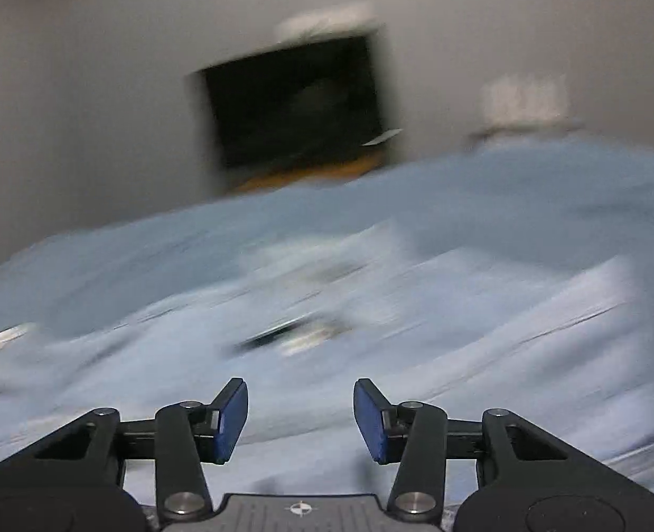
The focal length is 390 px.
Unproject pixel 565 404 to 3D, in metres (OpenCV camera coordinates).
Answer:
(0.128, 0.070, 0.170)

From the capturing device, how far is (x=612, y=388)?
0.166 metres

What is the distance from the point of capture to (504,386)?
19.3cm

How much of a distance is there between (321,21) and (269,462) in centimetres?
167.0

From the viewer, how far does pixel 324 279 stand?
1.277 feet

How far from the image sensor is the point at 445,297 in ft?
1.096

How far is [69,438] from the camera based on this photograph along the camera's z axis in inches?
2.69

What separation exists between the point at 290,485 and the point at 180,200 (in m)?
1.812

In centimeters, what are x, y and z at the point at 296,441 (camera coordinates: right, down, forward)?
(-1.6, 9.7, 20.1)

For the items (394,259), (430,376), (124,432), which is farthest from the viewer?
(394,259)

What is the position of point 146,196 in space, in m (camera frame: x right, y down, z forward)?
(-0.909, -0.365, 1.810)

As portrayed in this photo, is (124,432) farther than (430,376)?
No

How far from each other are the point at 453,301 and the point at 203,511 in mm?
303

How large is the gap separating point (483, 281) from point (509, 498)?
317 mm

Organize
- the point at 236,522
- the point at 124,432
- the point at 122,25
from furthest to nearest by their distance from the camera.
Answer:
the point at 122,25 → the point at 124,432 → the point at 236,522

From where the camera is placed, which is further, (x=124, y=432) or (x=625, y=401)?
(x=625, y=401)

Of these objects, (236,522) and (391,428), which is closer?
(236,522)

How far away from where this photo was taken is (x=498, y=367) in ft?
0.670

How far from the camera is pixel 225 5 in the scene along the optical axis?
1420 millimetres

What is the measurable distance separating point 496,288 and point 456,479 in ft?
0.677

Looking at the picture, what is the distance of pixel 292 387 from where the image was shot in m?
0.240

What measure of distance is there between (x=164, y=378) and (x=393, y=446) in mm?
221

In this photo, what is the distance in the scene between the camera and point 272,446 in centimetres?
20.1
